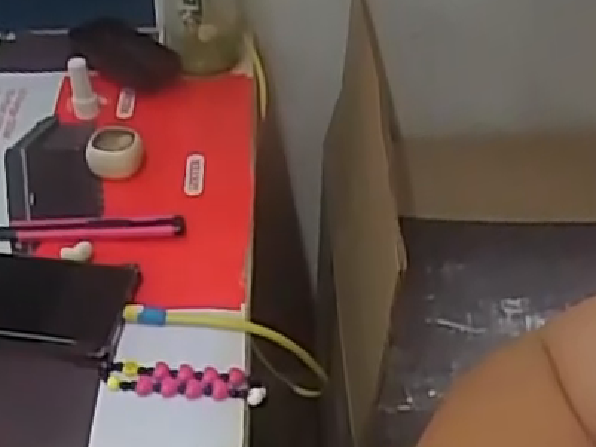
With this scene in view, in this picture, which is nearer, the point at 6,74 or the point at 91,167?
the point at 91,167

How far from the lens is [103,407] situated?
50.3cm

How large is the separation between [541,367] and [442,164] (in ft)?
1.785

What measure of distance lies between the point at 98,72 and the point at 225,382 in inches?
14.24

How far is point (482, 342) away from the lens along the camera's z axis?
2.582 ft

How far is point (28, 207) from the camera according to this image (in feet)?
2.083

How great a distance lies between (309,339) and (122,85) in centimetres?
29.2

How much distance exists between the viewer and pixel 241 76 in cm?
77.4

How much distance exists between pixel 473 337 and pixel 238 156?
0.839 feet

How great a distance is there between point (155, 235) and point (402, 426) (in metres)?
0.274

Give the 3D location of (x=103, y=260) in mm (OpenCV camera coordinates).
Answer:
(-131, 25, 600)

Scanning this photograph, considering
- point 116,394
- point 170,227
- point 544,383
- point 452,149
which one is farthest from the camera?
point 452,149

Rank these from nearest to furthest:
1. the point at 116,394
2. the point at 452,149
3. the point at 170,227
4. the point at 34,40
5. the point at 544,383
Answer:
1. the point at 544,383
2. the point at 116,394
3. the point at 170,227
4. the point at 34,40
5. the point at 452,149

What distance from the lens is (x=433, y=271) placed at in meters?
0.843

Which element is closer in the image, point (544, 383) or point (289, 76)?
point (544, 383)

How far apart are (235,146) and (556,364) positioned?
0.403 m

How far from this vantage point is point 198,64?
0.767m

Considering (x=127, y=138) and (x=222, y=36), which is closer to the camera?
(x=127, y=138)

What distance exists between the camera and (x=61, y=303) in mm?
615

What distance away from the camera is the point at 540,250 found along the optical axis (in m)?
0.844

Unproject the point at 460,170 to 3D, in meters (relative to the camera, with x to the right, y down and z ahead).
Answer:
(0.161, -0.053, 0.924)

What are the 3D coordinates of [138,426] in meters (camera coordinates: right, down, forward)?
(-0.088, 0.113, 0.494)

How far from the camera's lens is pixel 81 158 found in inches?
26.58
